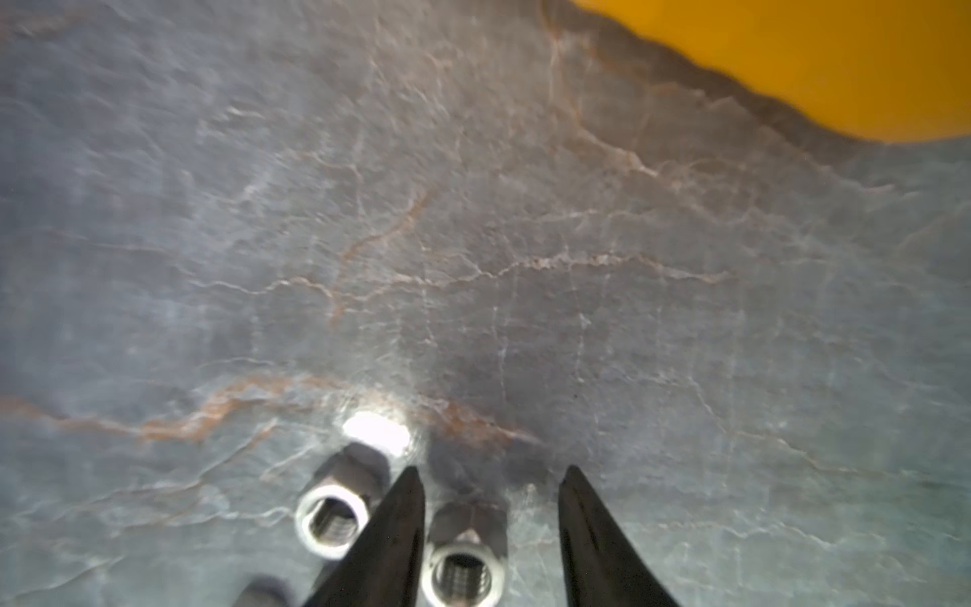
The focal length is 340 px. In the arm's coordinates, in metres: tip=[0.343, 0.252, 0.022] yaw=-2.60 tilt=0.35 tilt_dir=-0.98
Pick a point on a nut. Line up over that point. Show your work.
Nut: at (463, 572)
Going straight down, the gripper lands at: (489, 473)
Error right in the image: about -0.008 m
Error up in the image: about -0.027 m
Image right, in the arm's axes = (cos(yaw), sin(yaw)) = (cos(-2.60), sin(-2.60)) = (-0.857, -0.516)
Image up, in the arm's axes = (-sin(yaw), cos(yaw)) = (0.516, -0.857)
Move = error right * image right + error up * image up = -0.008 * (-0.857, -0.516) + (-0.027) * (0.516, -0.857) = (-0.007, 0.027) m
Goal = tip + move = (0.343, 0.252) + (-0.007, 0.027) = (0.336, 0.279) m
Distance to move = sqrt((-0.007)^2 + 0.027^2) = 0.028 m
Lined up before the move (within 0.02 m)? 0.028 >= 0.02, so no
